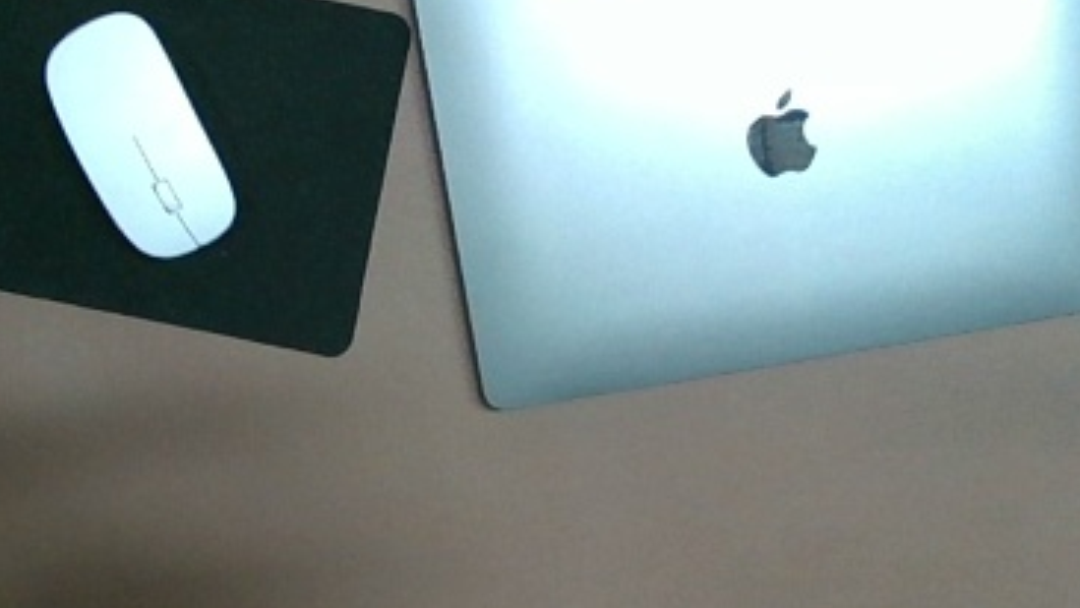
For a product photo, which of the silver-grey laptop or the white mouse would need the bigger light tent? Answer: the silver-grey laptop
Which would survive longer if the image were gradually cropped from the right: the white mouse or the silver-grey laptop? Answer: the white mouse
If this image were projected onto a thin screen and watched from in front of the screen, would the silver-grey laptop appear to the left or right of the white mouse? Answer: right
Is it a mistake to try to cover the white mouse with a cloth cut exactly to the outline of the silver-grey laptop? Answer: no
